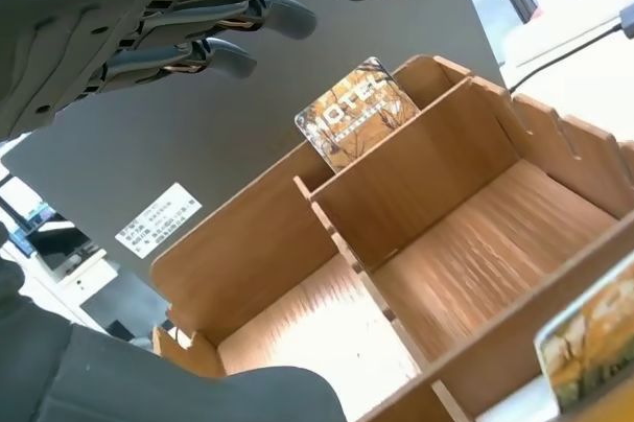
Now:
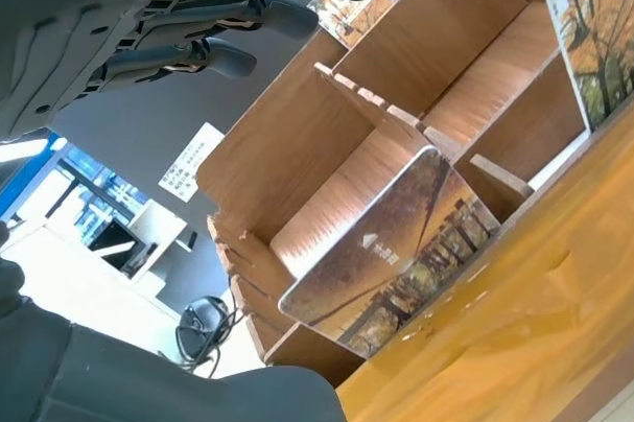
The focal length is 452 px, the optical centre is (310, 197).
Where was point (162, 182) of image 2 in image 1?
[119, 235]
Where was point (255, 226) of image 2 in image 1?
[206, 327]
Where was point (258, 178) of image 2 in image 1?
[216, 280]
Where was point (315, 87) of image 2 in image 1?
[291, 198]
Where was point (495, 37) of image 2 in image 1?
[482, 186]
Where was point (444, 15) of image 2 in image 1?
[434, 158]
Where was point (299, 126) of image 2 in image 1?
[267, 235]
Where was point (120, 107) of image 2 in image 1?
[86, 156]
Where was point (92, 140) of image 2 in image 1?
[50, 186]
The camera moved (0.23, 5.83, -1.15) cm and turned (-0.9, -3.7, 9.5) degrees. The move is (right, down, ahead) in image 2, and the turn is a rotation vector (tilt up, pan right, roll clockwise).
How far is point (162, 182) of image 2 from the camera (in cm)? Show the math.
In image 1: (119, 235)
Lens distortion: small
With the camera's turn undone = (119, 235) rotated by (0.9, 3.7, -9.5) degrees = (161, 255)
Shift in y = 255 - 182 = 73 px
Pixels from centre = 255 - 197 = 58 px
Depth = (focal length × move down - pixels from centre × move ahead) / shift = (452 × 5.83 - 58 × (-1.15)) / 73 = (2635.16 - (-66.7)) / 73 = 2701.86 / 73 = 37.0 cm
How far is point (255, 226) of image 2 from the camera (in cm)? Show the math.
In image 1: (206, 327)
Lens distortion: small
With the camera's turn undone = (206, 327) rotated by (0.9, 3.7, -9.5) degrees = (258, 331)
Shift in y = 331 - 226 = 105 px
Pixels from centre = 331 - 197 = 134 px
Depth = (focal length × move down - pixels from centre × move ahead) / shift = (452 × 5.83 - 134 × (-1.15)) / 105 = (2635.16 - (-154.1)) / 105 = 2789.26 / 105 = 26.6 cm
